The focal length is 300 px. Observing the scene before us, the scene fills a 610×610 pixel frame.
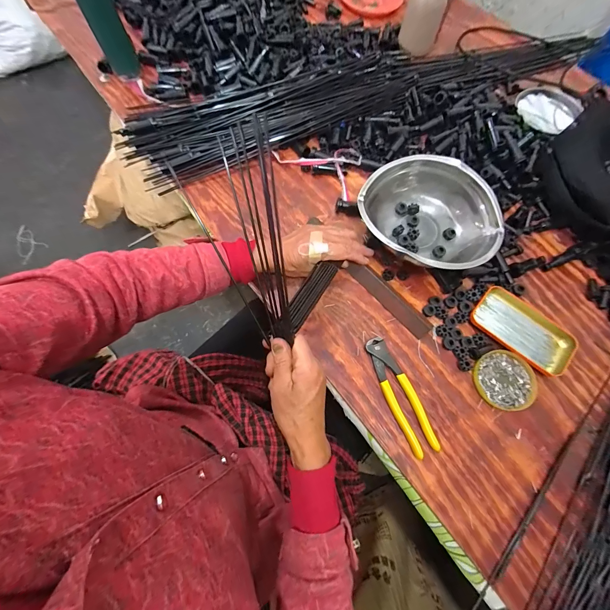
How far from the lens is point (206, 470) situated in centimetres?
32.0

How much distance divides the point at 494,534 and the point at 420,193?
0.494 m

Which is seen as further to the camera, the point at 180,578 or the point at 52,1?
the point at 52,1

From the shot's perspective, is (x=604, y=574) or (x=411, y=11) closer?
(x=604, y=574)

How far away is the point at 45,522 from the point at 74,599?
0.169ft

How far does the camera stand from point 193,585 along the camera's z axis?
191mm

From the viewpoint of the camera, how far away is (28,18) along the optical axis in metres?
1.779

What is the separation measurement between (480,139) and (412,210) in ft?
0.741

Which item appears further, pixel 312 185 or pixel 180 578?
pixel 312 185

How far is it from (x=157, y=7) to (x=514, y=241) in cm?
96.0

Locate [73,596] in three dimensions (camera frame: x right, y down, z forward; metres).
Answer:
(-0.105, 0.132, 0.134)

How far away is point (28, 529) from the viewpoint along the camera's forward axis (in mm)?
156

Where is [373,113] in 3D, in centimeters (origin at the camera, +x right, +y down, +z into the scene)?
(13.9, -38.8, 59.8)

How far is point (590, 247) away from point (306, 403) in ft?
1.848

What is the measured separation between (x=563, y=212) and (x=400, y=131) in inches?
12.99

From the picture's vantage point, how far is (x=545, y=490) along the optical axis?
0.383 meters

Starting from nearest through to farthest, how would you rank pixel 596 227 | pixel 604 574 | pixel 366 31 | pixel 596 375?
pixel 604 574 → pixel 596 375 → pixel 596 227 → pixel 366 31

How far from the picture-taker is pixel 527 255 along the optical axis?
1.660 feet

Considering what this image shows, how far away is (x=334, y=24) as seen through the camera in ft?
2.428

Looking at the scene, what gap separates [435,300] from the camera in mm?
470

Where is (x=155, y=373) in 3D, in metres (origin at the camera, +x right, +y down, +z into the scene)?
(-0.276, 0.127, 0.546)

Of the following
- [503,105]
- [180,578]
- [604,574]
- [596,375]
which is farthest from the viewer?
[503,105]

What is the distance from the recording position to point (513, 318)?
0.464 meters
